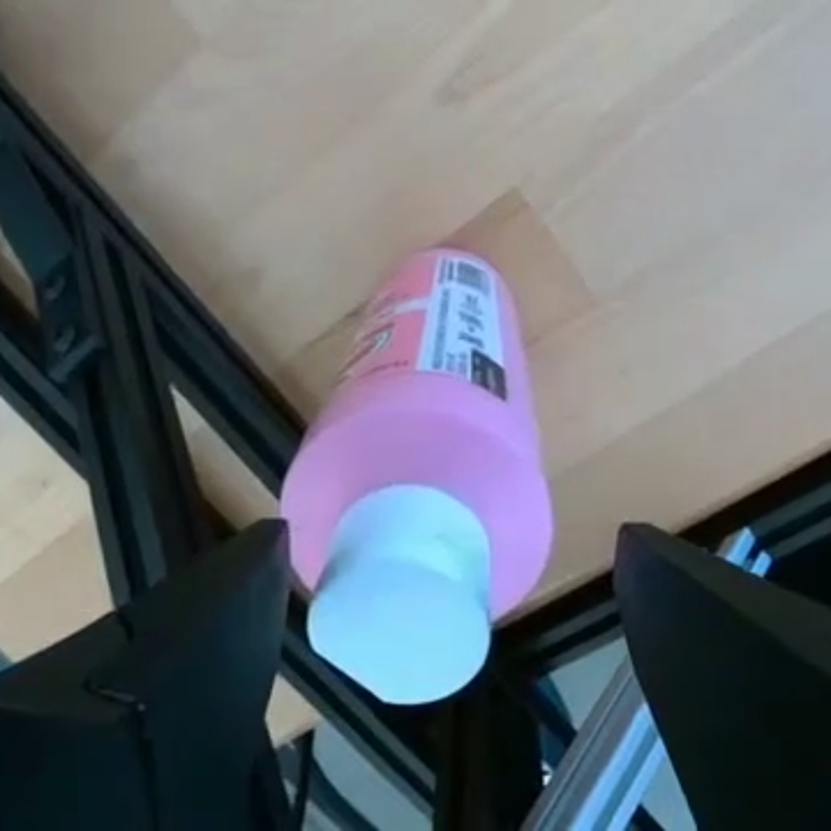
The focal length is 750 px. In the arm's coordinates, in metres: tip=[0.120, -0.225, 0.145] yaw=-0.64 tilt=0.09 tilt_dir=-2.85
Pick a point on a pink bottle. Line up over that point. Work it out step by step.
Pink bottle: pixel (423, 462)
Spot straight below the gripper: (449, 553)
Error right in the image ≈ -0.004 m
Error up in the image ≈ 0.004 m
Image right, in the arm's axes = (cos(yaw), sin(yaw)) = (cos(-0.64), sin(-0.64)) = (0.802, -0.597)
Image up, in the arm's axes = (-sin(yaw), cos(yaw)) = (0.597, 0.802)
Move = error right × image right + error up × image up = -0.004 × (0.802, -0.597) + 0.004 × (0.597, 0.802) = (-0.001, 0.006) m
Target = tip + move = (0.120, -0.225) + (-0.001, 0.006) = (0.119, -0.219) m
Length of the move = √((-0.001)² + 0.006²) = 0.006 m
Lined up before moving (within 0.02 m)? 0.006 < 0.02, so yes
